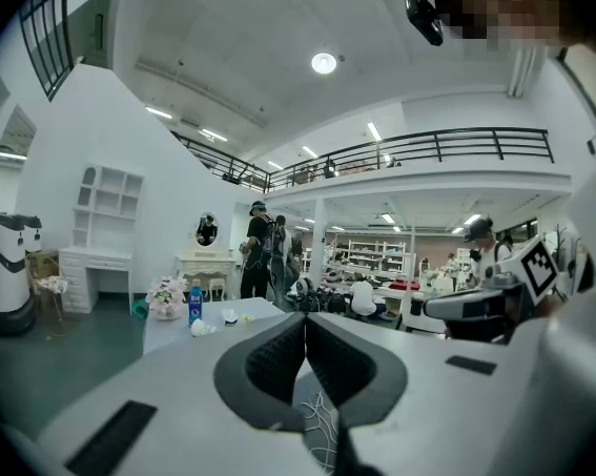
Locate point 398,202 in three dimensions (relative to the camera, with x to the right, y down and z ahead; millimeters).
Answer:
(2694, -948, 3739)

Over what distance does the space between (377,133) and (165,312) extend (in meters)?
7.038

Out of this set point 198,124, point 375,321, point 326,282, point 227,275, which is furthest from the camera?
point 198,124

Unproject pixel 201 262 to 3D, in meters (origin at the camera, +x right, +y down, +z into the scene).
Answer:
(-1.590, 0.405, 2.390)

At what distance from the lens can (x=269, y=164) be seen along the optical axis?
8.462 m

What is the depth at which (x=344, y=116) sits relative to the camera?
3761mm

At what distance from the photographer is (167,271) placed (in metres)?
2.246

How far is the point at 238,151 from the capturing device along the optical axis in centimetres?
759.6

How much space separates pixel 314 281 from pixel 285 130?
5.344m

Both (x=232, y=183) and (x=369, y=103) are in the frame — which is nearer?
(x=369, y=103)

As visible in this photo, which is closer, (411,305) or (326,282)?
(411,305)

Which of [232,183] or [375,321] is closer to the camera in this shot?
[375,321]

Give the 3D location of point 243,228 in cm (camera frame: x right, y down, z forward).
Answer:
(-220.9, -37.5, 623.9)

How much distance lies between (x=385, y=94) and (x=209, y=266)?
5.507 meters

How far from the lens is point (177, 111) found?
183.18 inches

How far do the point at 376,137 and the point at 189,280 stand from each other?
726.6cm

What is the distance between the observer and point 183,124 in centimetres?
505.5

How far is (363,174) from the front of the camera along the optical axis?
3.132 m

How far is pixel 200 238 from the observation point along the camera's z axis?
2689mm

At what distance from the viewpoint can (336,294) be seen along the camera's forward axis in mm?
2631

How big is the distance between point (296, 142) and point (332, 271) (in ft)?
19.070

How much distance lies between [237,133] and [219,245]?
6.338 metres

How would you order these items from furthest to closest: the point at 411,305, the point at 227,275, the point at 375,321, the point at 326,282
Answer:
the point at 326,282, the point at 227,275, the point at 375,321, the point at 411,305
